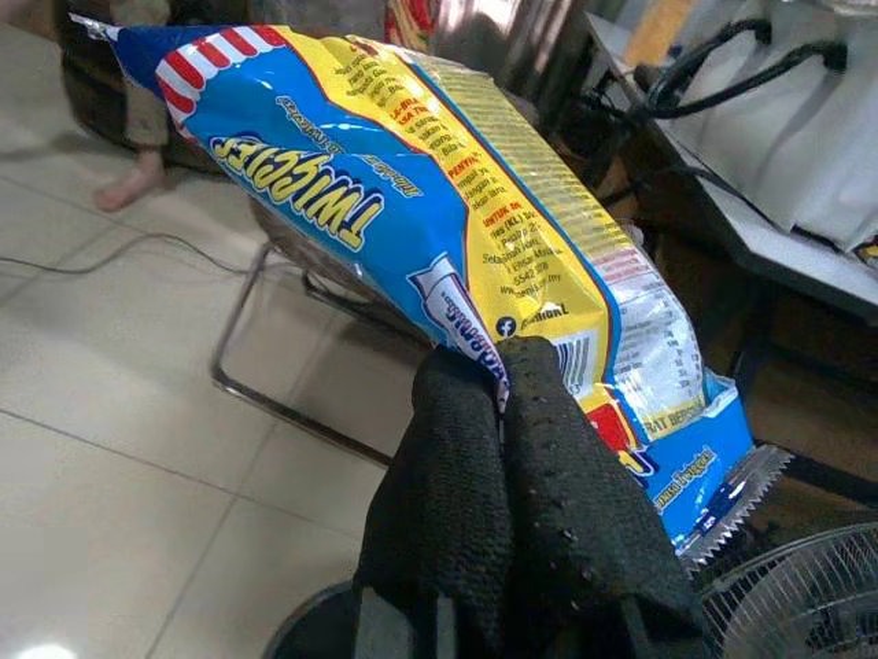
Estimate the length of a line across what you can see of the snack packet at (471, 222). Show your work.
Physical size ≈ 14.6 cm
Endpoints: (237, 26), (761, 465)
Apparent size = sqrt((761 - 237)^2 + (465 - 26)^2) = 684 px
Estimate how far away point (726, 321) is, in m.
0.547
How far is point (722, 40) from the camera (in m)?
0.630
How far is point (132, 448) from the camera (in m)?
0.865
